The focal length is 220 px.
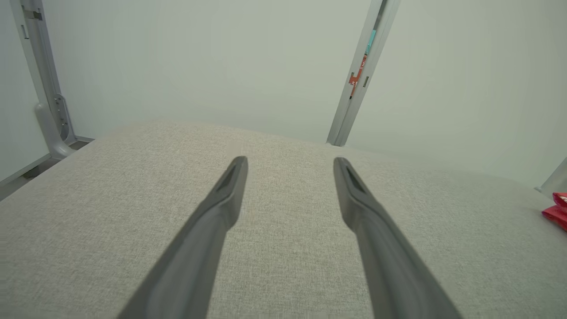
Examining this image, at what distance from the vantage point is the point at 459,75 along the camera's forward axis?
2.294 feet

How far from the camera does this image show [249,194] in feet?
0.943

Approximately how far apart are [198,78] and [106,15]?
0.321m

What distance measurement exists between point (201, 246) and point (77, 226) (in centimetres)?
24.0

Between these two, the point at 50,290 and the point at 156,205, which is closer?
the point at 50,290

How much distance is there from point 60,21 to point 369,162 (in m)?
0.992

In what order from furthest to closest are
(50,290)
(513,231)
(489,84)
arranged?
(489,84), (513,231), (50,290)

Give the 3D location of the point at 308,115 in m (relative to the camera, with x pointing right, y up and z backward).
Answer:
(0.087, 0.127, -0.766)

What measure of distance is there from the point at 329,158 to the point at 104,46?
79.0 cm

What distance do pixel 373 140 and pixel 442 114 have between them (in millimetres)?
249

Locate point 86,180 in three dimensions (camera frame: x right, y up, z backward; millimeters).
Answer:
(-252, -38, -265)

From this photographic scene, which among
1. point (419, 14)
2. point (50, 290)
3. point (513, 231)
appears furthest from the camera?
point (419, 14)

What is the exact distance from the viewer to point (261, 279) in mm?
198

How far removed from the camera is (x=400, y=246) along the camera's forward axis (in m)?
0.062

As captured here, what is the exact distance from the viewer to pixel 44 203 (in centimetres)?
22.6

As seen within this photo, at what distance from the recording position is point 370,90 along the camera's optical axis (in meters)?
0.725

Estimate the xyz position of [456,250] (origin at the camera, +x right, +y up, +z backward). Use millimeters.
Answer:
(222, -129, -271)

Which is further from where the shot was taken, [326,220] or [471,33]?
[471,33]

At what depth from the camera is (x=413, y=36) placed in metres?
0.648

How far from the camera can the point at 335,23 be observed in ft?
2.073

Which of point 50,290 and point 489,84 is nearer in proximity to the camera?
point 50,290

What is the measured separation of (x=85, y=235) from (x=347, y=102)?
72.7 cm

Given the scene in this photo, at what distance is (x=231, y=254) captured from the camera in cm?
21.1
